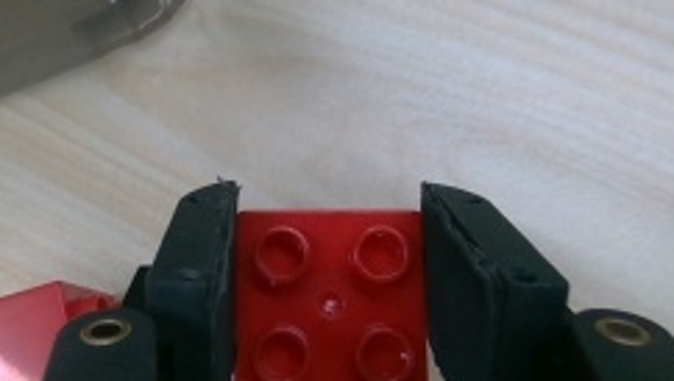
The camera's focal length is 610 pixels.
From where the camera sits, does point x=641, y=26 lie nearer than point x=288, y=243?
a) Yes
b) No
b) No
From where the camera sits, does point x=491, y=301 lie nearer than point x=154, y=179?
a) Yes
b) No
a) Yes
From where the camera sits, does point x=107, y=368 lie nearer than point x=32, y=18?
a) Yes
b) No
a) Yes
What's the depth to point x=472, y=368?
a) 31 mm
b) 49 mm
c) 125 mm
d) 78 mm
d) 78 mm
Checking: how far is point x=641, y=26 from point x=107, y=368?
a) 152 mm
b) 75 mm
a) 152 mm
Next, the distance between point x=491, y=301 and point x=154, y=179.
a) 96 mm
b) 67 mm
a) 96 mm
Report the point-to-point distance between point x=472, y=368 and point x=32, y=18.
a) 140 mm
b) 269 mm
a) 140 mm
